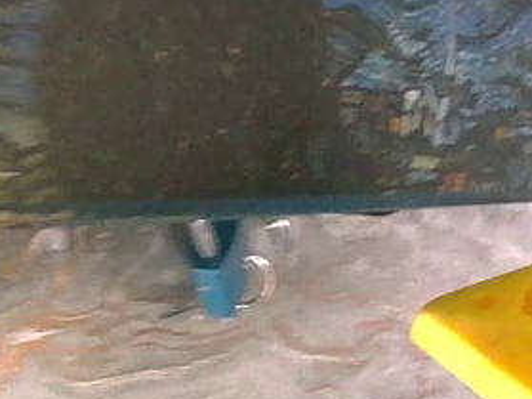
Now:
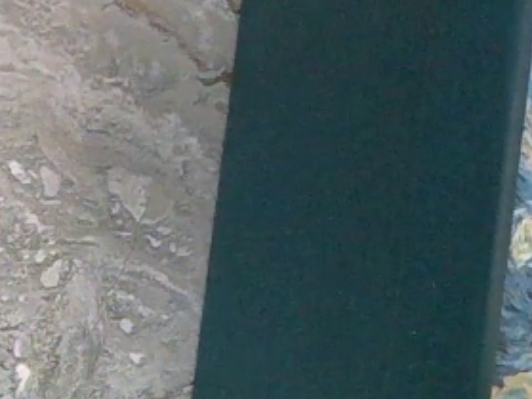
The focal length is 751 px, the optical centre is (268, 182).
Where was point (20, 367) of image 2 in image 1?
out of view
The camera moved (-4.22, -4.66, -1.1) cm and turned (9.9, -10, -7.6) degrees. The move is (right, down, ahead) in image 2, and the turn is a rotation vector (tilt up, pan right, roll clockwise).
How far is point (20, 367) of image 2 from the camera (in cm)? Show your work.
Same point in image 1: out of view, so can't triangulate
Estimated depth ≈ 13.5 cm
